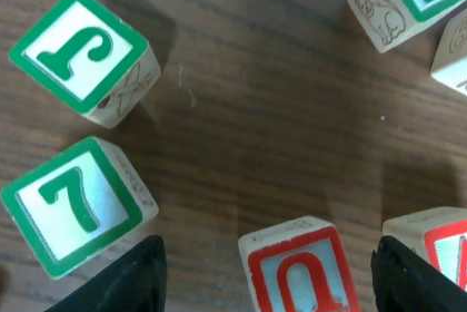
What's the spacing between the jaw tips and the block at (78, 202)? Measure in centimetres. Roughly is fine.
I estimate 5 cm.
